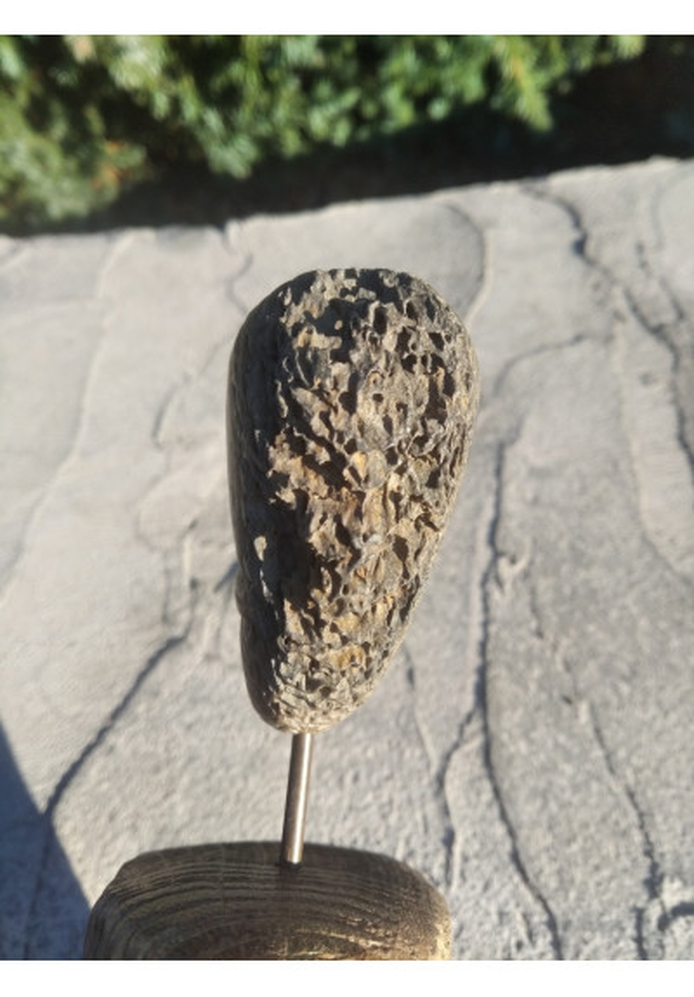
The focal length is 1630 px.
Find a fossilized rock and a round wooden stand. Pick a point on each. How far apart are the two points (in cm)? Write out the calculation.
Fossilized rock: pixel (339, 481), depth: about 33.8 cm
Round wooden stand: pixel (266, 907), depth: about 38.4 cm
Offset across the image: about 10.1 cm
Depth offset = 38.4 - 33.8 = 4.6 cm
Total distance = sqrt(offset across the image^2 + depth offset^2) = sqrt(10.1^2 + 4.6^2) = 11.1 cm
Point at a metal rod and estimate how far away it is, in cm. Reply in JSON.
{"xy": [297, 800], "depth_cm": 40.2}
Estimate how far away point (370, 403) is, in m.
0.333
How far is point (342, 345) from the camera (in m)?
0.333
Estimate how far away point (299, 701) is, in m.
0.373
